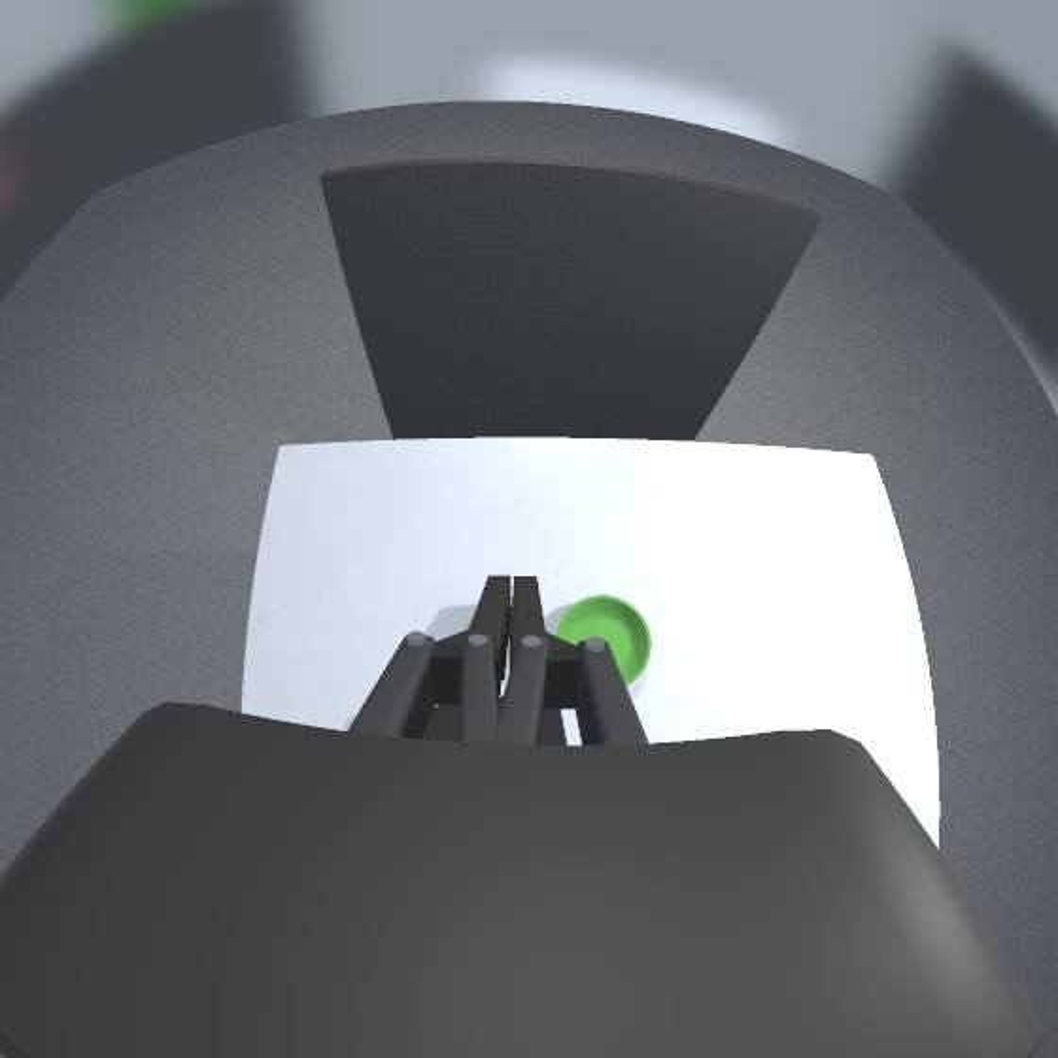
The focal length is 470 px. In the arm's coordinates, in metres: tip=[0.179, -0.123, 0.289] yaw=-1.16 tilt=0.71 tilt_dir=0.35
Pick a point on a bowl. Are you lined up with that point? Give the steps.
Bowl: at (611, 626)
Where the gripper would land if it went straight down: (505, 666)
Error right in the picture ~ 0.082 m
Error up in the picture ~ 0.032 m
Picture right, in the arm's axes = (cos(yaw), sin(yaw)) = (cos(-1.16), sin(-1.16)) = (0.399, -0.917)
Picture up, in the arm's axes = (-sin(yaw), cos(yaw)) = (0.917, 0.399)
Move = error right * picture right + error up * picture up = 0.082 * (0.399, -0.917) + 0.032 * (0.917, 0.399) = (0.062, -0.062) m
Target = tip + move = (0.179, -0.123) + (0.062, -0.062) = (0.241, -0.185) m
Distance to move = sqrt(0.062**2 + (-0.062)**2) = 0.088 m
Lined up (within 0.02 m)? 0.088 >= 0.02, so no
